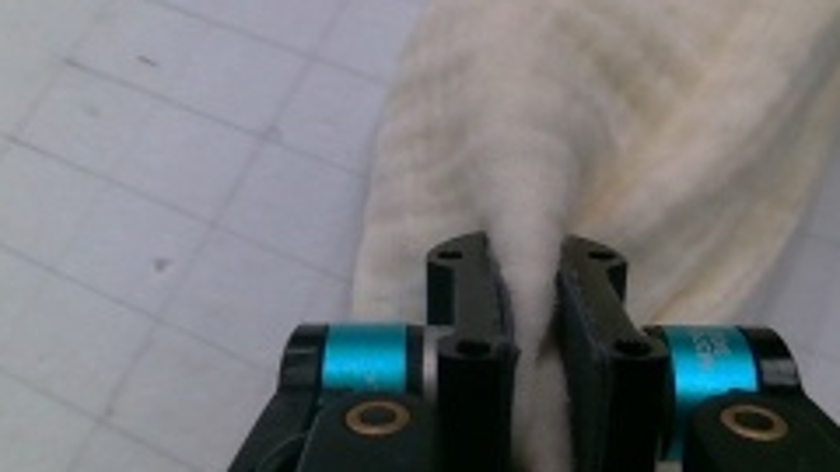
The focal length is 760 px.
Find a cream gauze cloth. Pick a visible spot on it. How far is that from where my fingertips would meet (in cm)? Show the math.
Where the fingertips would meet: at (509, 312), depth ≈ 11.4 cm
Cream gauze cloth: at (631, 61), depth ≈ 11.5 cm
Ahead = object depth − fingertip depth = 11.5 − 11.4 = 0.1 cm
Right of the fingertips ≈ 1.9 cm
Down from the fingertips ≈ -3.8 cm
Distance = √(ahead² + right² + down²) = √(0.1² + 1.9² + (-3.8)²) = 4.2 cm
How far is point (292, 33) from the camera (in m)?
0.15
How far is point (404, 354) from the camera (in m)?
0.08
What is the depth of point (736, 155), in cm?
10.6
